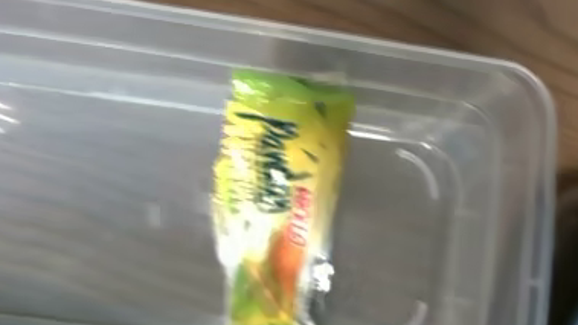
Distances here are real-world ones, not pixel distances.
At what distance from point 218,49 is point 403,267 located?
0.463 feet

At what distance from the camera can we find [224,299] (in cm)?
25.4

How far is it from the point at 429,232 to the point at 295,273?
8.4 cm

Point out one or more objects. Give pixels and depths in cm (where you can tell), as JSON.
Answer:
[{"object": "yellow-green snack wrapper", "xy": [278, 209], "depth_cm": 20.1}, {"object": "clear tub", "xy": [31, 173]}]

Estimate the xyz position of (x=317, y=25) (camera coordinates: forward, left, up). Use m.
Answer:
(0.283, -0.017, 0.077)

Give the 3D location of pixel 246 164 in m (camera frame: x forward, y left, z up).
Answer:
(0.202, 0.016, -0.001)

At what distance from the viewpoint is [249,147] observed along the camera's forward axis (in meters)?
0.200

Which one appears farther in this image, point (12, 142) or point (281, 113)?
point (12, 142)

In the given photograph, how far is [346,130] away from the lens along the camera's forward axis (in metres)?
0.196

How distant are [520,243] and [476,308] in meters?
0.092

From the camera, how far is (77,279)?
26.1cm

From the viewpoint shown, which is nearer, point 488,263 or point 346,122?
point 346,122

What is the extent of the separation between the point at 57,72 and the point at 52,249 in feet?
0.302

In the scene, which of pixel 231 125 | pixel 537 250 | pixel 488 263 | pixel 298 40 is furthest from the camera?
pixel 488 263

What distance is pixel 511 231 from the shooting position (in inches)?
6.74

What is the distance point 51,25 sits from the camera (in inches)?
8.69

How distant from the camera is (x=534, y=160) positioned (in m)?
0.163

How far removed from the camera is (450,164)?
0.259 meters
